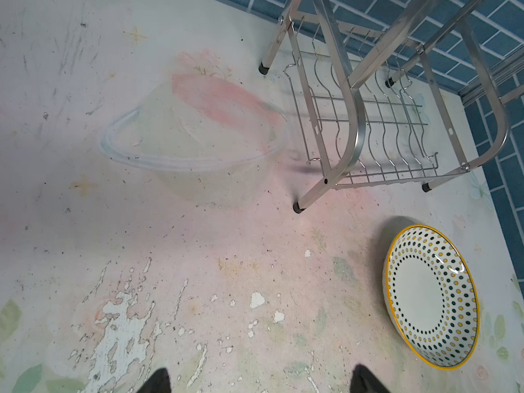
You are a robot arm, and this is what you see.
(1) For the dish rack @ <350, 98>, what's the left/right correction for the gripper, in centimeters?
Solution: right: 9.1
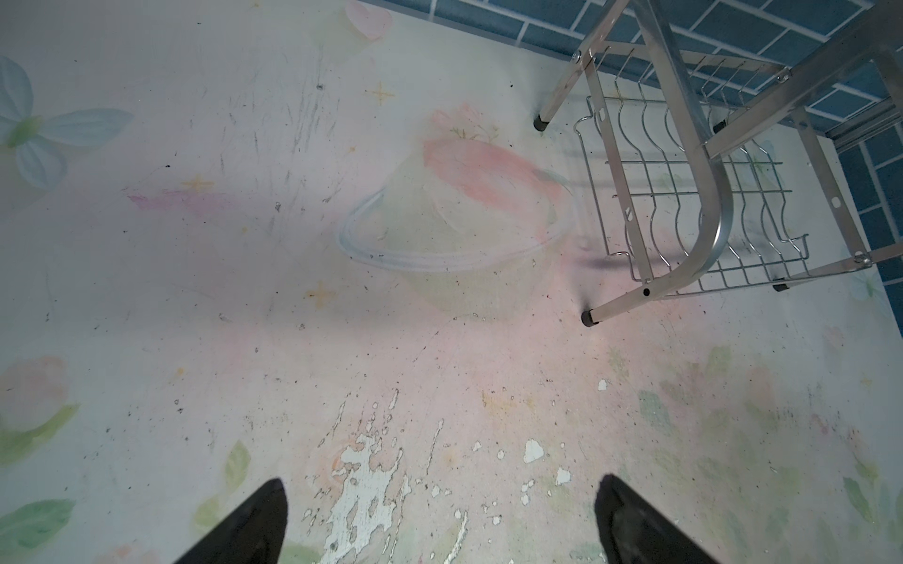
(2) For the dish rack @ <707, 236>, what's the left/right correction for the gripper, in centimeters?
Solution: right: 17.7
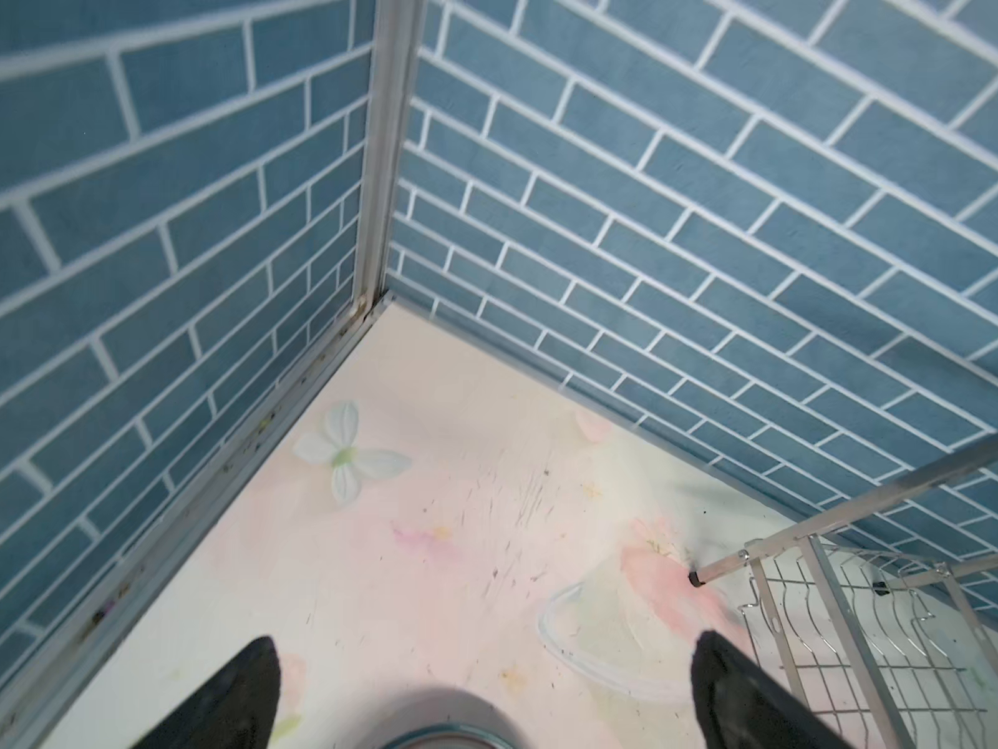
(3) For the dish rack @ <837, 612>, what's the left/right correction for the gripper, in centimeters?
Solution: right: 28.1
